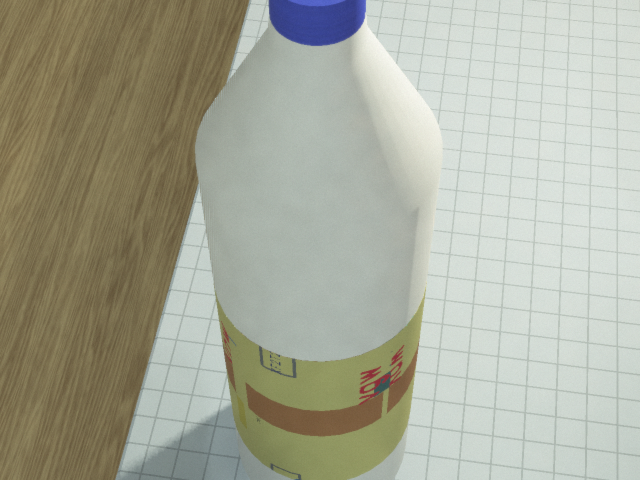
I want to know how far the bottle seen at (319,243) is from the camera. roughly 0.371m
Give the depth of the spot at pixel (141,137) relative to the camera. roughly 1.667m
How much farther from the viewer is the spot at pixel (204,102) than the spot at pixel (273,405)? roughly 1.234m
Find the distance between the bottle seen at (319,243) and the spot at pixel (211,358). roughly 0.257m
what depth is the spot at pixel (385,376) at roughly 0.462m
